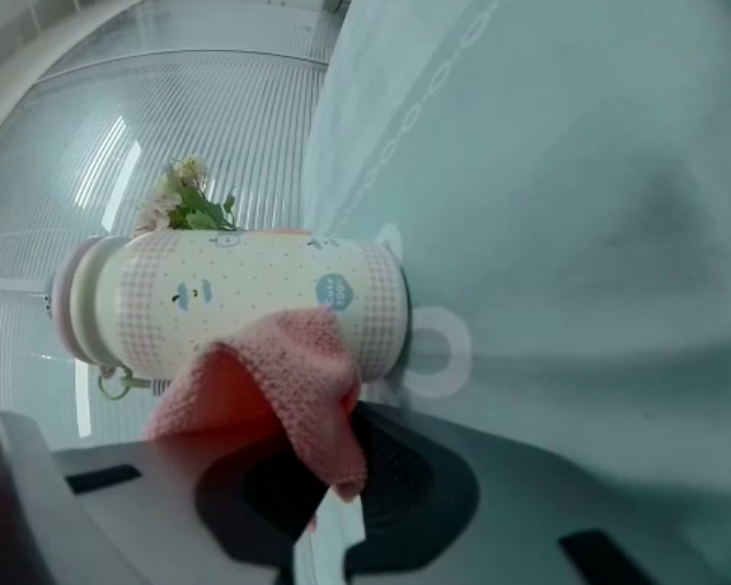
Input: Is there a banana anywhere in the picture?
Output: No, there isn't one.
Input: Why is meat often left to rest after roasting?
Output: Resting helps the meat keep more of its juices when it is cut.
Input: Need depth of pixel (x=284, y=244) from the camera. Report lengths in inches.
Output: 3.7 inches
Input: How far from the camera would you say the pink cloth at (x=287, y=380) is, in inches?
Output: 2.9 inches
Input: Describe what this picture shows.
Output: A gripper holds a pink textured cloth against a pale patterned bottle on a light bluish-green covered surface, with flowers and a ribbed translucent panel behind.
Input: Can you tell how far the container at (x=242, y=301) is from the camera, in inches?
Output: 3.6 inches
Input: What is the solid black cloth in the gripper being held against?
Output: The cloth is pink, and it's against a patterned bottle.
